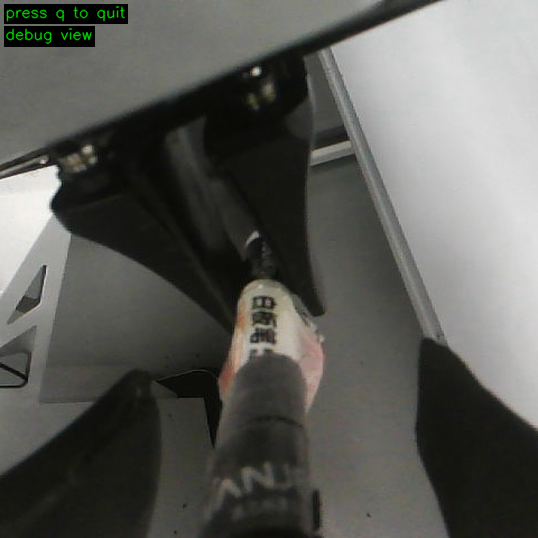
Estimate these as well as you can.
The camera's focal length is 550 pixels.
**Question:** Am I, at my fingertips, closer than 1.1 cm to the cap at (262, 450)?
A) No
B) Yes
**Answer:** A

